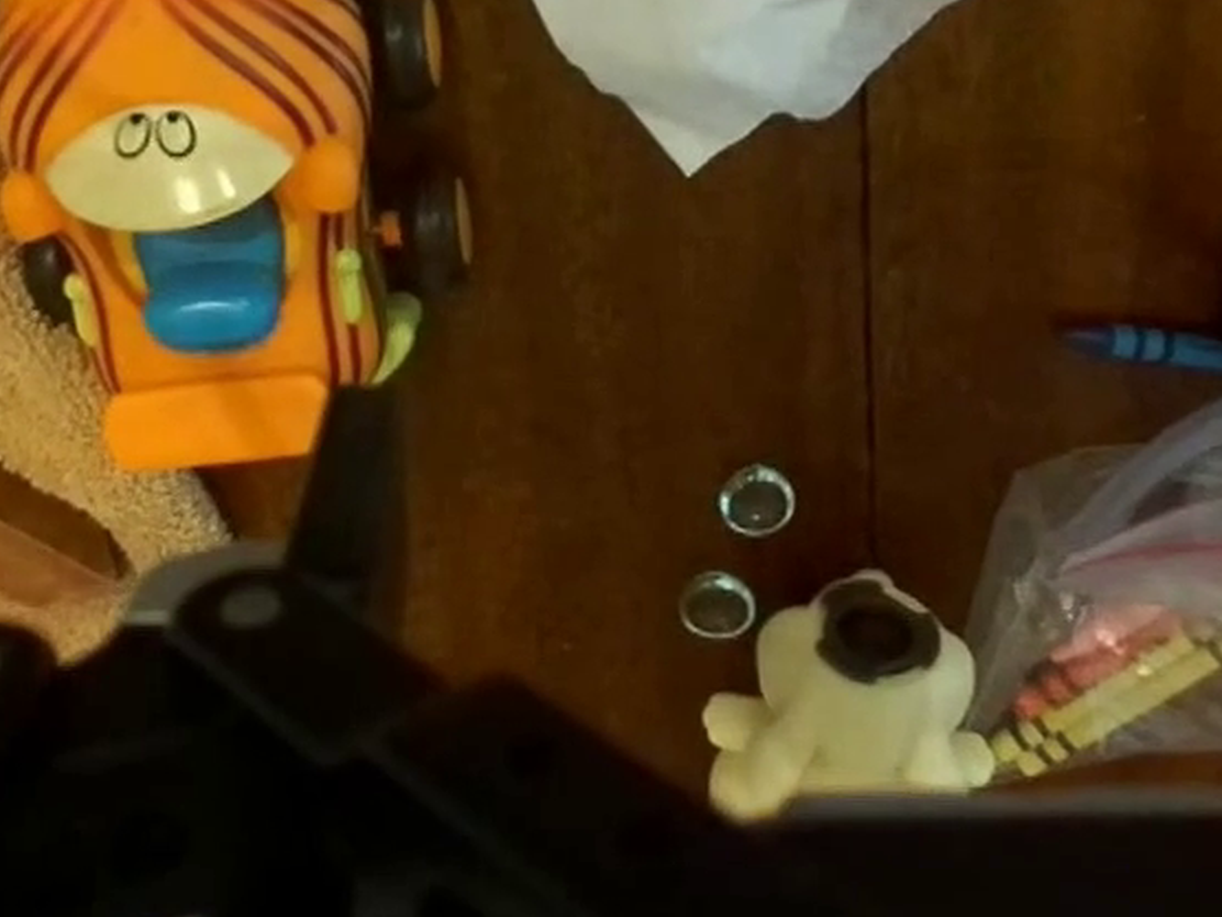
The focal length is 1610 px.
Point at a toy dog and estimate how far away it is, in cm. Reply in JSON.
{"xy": [851, 713], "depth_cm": 36.7}
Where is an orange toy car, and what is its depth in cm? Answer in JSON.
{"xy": [192, 130], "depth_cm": 30.8}
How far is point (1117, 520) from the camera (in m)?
0.336
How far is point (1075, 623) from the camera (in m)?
0.405
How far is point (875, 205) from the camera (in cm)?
37.5
